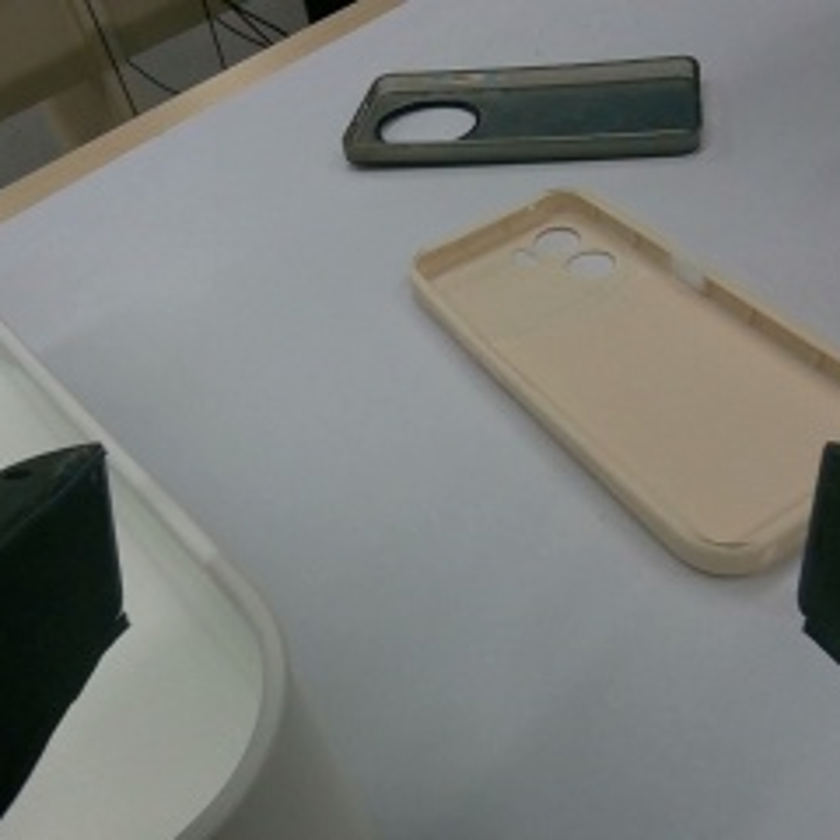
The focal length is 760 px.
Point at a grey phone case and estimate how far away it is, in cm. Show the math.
Pixel: (526, 110)
Edges: (350, 124), (702, 104)
Apparent size = √((702 − 350)² + (124 − 104)²) = 353 px
True size ≈ 17.3 cm
Distance from the camera = focal length × true size ÷ apparent size = 760 × 17.3 ÷ 353 = 37.2 cm
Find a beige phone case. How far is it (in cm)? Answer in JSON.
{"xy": [663, 372], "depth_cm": 24.6}
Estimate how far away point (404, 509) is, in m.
0.23
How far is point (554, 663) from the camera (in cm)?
18.5
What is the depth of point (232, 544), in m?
0.23
